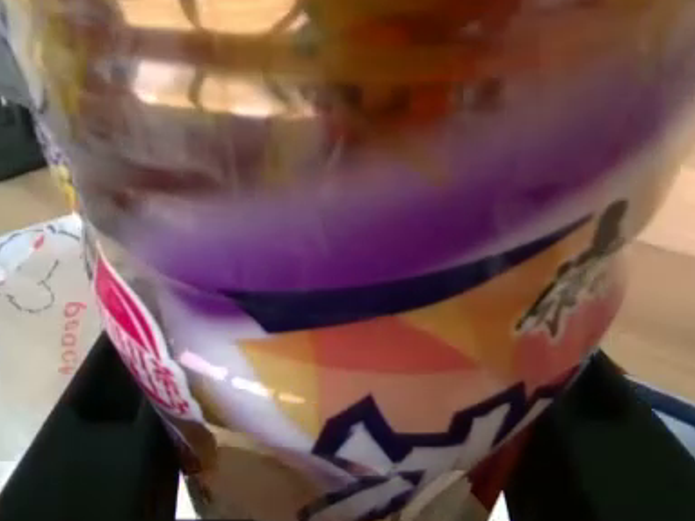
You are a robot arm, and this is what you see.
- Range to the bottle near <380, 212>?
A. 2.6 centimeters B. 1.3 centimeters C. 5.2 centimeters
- C
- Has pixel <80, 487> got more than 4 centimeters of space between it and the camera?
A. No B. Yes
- B
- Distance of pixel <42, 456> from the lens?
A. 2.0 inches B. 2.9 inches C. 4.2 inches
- B
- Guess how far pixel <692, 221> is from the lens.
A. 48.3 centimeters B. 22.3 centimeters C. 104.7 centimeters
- A
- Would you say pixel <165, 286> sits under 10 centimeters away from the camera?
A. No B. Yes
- B
